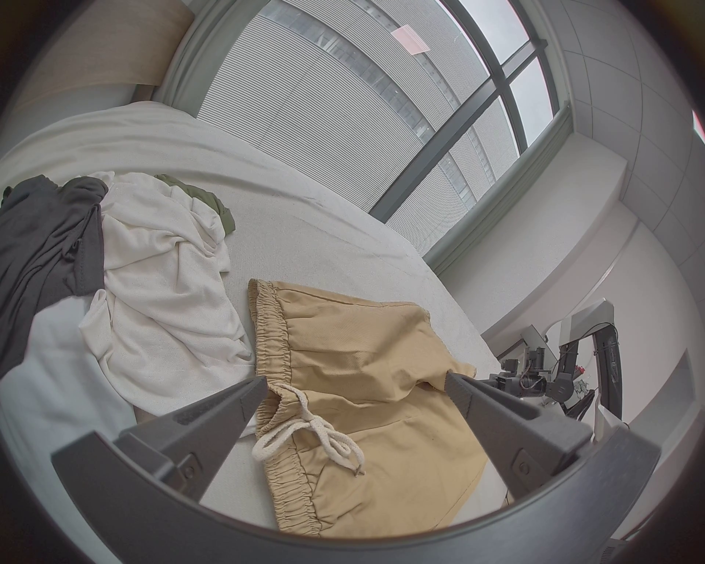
the surface at <299, 164>–the surface at <390, 210> distance (m) ... 0.7
the surface at <480, 325>–the surface at <493, 179> distance (m) ... 1.4
the surface at <339, 177>–the surface at <285, 144> distance (m) ... 0.4
the surface at <480, 325> z distance from camera (m) ... 1.7
the surface at <493, 179> depth estimate (m) ... 1.4
distance from camera to the surface at <339, 177> (m) ... 1.2
